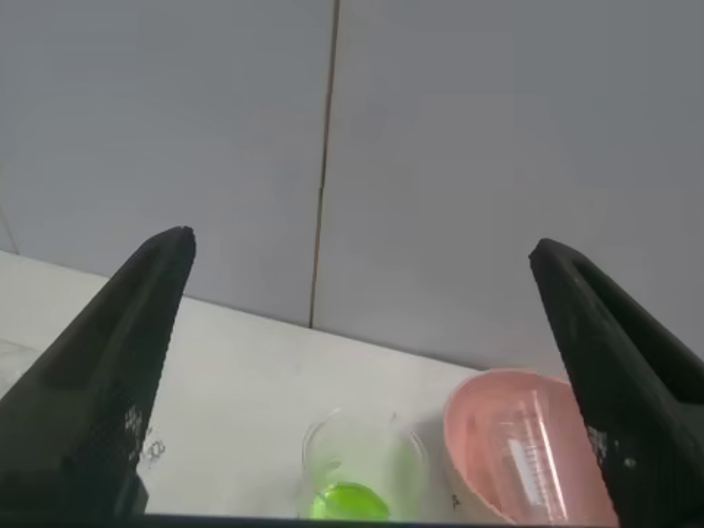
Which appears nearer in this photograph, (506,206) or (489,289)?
(506,206)

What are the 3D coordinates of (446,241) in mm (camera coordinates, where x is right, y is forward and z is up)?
(86, 444, 21)

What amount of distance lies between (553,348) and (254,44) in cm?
39.5

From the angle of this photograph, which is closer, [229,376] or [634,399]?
[634,399]

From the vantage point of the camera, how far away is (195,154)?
0.453m

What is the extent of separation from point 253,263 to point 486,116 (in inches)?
10.83

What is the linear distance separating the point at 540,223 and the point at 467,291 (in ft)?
0.310

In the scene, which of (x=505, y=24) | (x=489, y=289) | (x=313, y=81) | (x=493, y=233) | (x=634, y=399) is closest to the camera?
(x=634, y=399)

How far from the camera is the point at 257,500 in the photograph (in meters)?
0.372

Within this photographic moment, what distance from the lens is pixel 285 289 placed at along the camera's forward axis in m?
0.521

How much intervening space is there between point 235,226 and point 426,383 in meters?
0.255

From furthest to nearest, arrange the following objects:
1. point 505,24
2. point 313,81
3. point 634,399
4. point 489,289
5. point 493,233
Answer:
1. point 489,289
2. point 493,233
3. point 313,81
4. point 505,24
5. point 634,399

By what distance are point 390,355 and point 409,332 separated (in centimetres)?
3.5

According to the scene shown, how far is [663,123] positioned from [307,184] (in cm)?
28.0

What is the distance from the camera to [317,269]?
1.626ft

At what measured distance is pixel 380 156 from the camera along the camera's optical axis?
0.412 meters

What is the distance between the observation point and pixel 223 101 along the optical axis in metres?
0.416

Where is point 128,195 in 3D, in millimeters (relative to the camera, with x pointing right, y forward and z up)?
(-242, 500, 74)

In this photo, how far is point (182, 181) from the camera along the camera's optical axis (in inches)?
18.66

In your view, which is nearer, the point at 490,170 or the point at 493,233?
the point at 490,170

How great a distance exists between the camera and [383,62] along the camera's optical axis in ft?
1.209

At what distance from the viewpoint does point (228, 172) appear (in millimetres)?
456

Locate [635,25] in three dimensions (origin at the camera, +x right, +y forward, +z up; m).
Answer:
(0.185, 0.322, 0.156)
